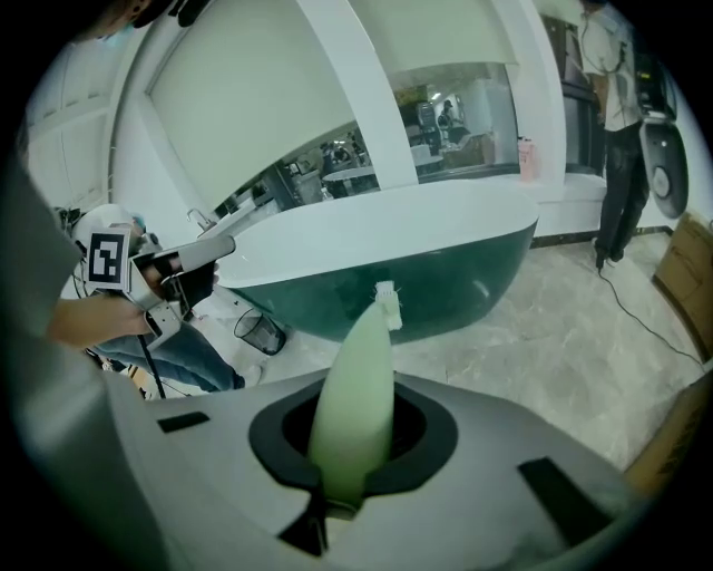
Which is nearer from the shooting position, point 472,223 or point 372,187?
point 472,223

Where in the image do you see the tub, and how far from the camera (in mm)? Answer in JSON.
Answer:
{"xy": [446, 284], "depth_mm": 427}

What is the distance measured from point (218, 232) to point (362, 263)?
0.90 m

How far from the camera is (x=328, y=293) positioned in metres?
0.43

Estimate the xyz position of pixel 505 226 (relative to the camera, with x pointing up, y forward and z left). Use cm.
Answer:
(13.6, 31.6, -35.3)

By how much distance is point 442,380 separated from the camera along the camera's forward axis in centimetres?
58.2

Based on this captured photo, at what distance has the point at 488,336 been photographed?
2.048ft

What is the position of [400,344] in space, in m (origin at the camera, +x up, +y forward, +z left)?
(-0.292, 0.770, -0.203)

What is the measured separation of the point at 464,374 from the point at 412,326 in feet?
1.00

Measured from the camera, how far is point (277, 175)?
1087 millimetres

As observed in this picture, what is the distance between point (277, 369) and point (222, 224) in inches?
35.62

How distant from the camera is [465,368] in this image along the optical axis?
0.58 meters

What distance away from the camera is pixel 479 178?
84.0 centimetres

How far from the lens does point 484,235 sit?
32.2cm

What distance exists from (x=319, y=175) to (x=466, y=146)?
113.9 centimetres

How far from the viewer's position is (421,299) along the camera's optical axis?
468 millimetres

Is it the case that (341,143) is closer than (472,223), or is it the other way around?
(472,223)

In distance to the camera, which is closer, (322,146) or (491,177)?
(491,177)
